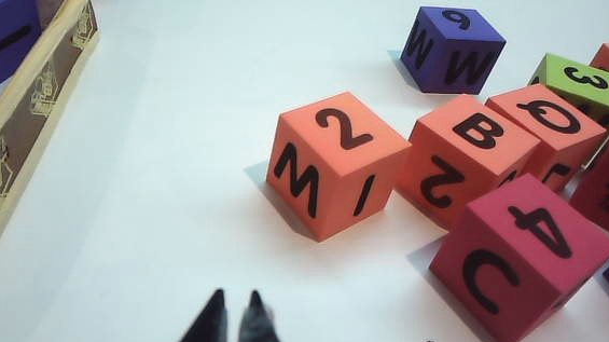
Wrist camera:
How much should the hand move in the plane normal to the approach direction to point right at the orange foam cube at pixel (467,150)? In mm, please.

right by 104mm; down by 62mm

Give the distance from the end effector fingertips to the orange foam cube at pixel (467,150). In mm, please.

194mm

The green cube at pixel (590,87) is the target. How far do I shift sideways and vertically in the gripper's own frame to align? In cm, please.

right by 21.3cm; down by 6.6cm

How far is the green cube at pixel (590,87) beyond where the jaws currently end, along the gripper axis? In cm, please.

23.6cm

